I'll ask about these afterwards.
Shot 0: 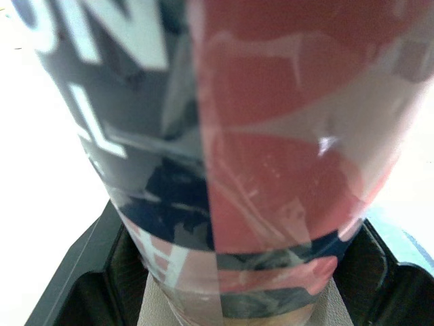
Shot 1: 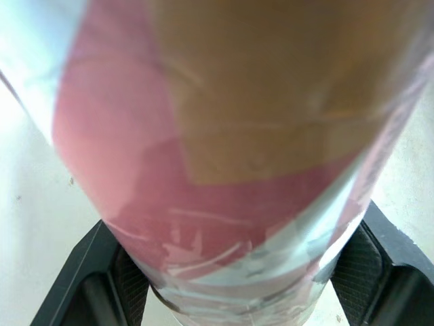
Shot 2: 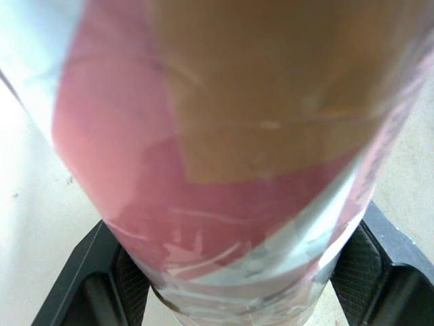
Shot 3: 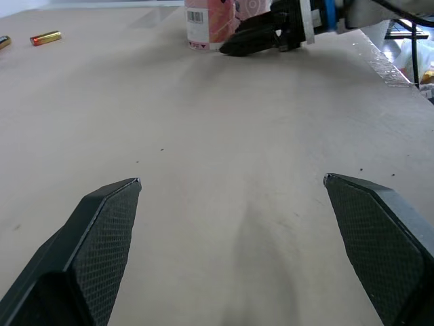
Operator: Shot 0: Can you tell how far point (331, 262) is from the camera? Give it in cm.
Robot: 6.3
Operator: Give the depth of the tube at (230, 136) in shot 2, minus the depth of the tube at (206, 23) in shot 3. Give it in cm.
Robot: -31.4
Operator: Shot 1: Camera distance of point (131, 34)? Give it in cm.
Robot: 4.6
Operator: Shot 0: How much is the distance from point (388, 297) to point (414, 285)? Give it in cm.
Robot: 0.7
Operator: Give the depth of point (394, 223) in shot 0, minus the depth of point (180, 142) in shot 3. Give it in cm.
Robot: -14.1
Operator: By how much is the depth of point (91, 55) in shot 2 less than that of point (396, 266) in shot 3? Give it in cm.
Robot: 2.5
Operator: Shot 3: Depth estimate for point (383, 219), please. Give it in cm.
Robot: 6.9
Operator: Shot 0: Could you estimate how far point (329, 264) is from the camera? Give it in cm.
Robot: 6.3
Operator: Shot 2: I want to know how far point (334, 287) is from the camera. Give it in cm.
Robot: 7.6
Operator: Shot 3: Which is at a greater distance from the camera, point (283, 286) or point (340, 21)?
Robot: point (340, 21)
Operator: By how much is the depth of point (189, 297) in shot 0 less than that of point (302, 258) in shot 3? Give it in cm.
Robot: 6.6
